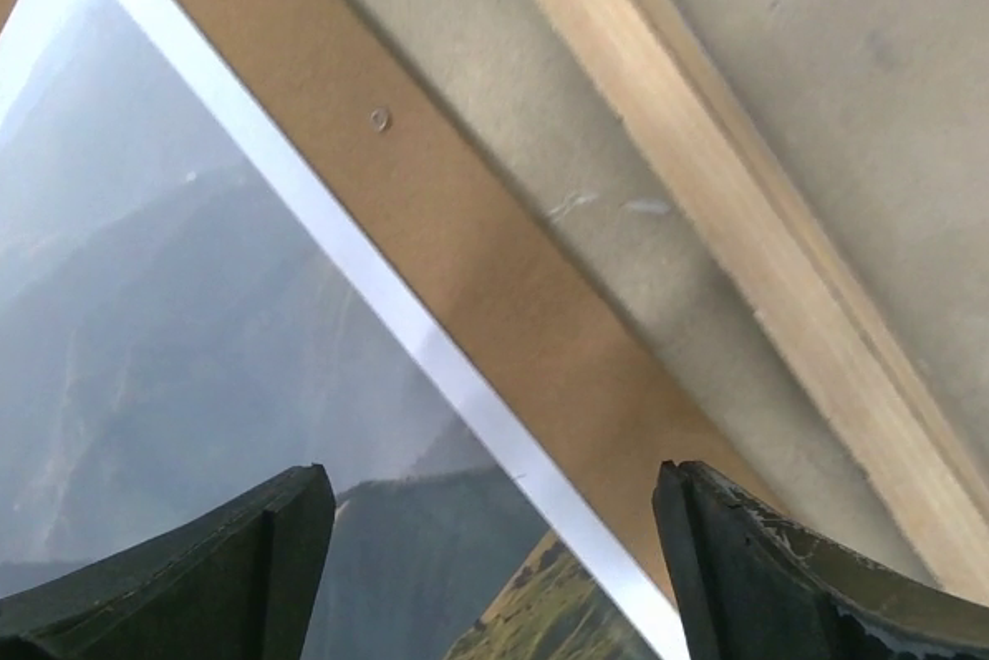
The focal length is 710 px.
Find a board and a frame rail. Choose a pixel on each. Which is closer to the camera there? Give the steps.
Board: at (484, 254), depth ≈ 17.1 cm
Frame rail: at (766, 236), depth ≈ 14.7 cm
Comparison: 14.7 < 17.1
Closer to the camera: frame rail
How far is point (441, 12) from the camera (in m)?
0.159
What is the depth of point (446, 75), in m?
0.163
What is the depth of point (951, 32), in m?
0.132
